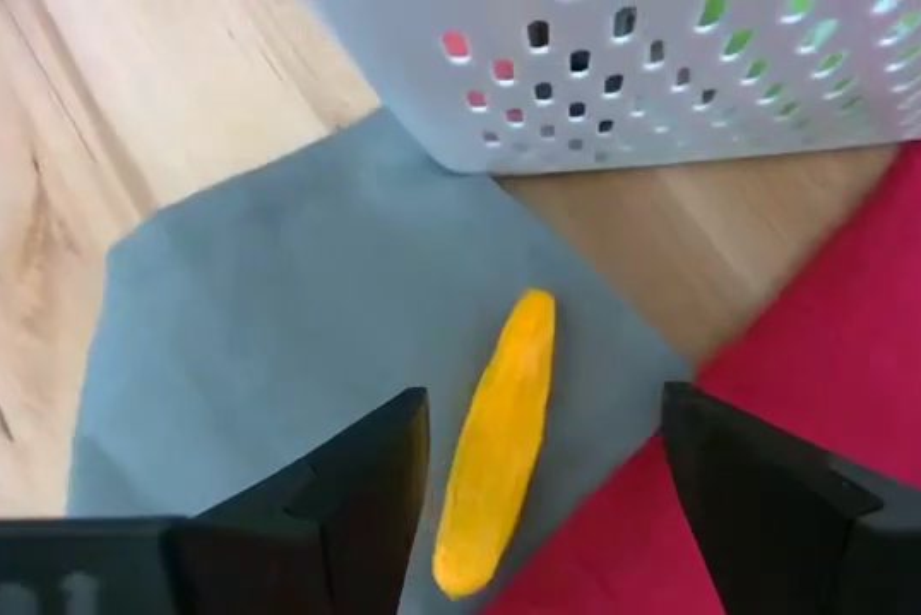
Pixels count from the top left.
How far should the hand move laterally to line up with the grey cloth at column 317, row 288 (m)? left 0.053 m
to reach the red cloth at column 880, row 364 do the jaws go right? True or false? true
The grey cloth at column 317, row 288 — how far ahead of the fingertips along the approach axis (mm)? 33 mm
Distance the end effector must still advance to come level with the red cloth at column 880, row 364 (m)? 0.006 m
